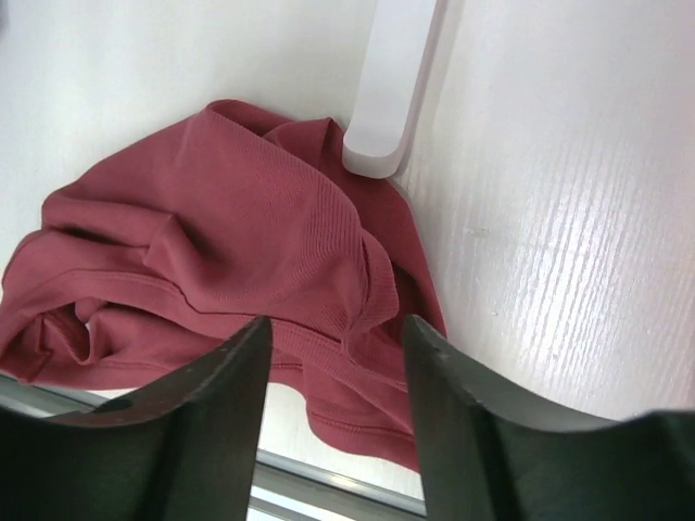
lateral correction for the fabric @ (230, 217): left
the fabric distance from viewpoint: 8 in
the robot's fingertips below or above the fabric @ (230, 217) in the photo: below
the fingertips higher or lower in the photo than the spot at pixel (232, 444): higher
